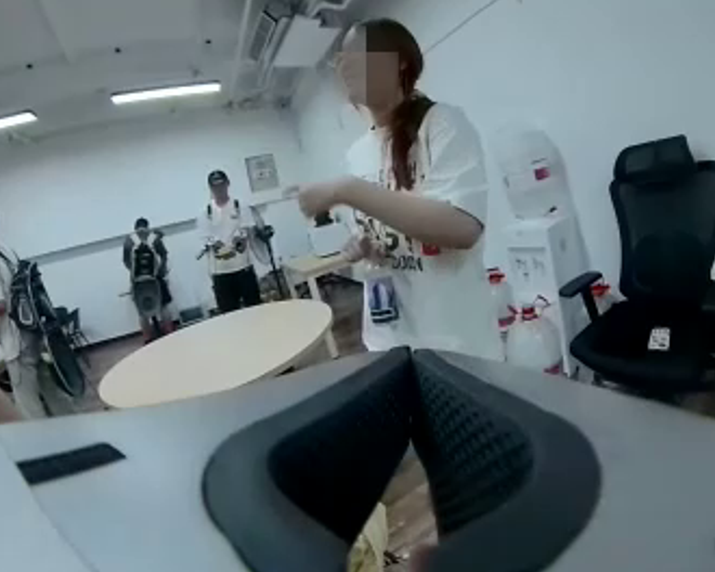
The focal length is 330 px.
The distance between the lens and point <575, 72> is 1.3 m.
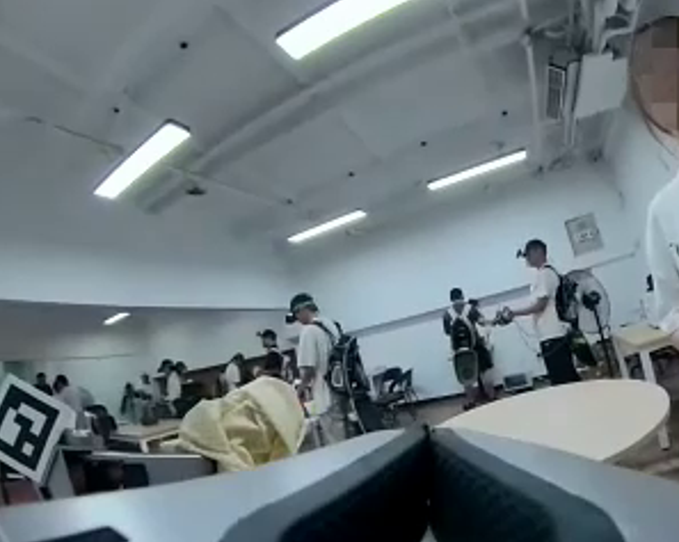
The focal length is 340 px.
The distance between the lens and point <296, 165> is 5.1 m.
